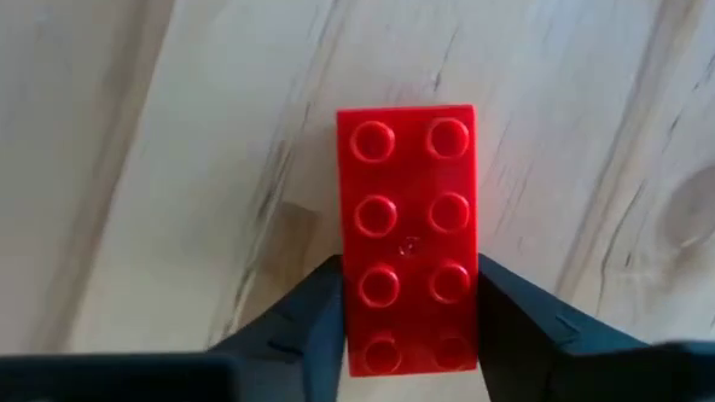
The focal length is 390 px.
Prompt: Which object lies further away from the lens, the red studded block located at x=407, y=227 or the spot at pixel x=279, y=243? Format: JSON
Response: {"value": "spot at pixel x=279, y=243"}

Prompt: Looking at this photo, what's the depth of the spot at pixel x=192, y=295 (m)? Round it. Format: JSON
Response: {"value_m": 0.11}

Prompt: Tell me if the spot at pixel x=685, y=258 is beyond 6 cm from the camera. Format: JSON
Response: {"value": true}

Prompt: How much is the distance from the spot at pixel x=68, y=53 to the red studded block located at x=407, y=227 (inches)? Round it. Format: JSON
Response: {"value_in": 4}

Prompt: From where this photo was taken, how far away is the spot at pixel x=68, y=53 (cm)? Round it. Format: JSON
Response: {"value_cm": 11}

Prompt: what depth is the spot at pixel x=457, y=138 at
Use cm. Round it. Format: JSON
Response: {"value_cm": 9}

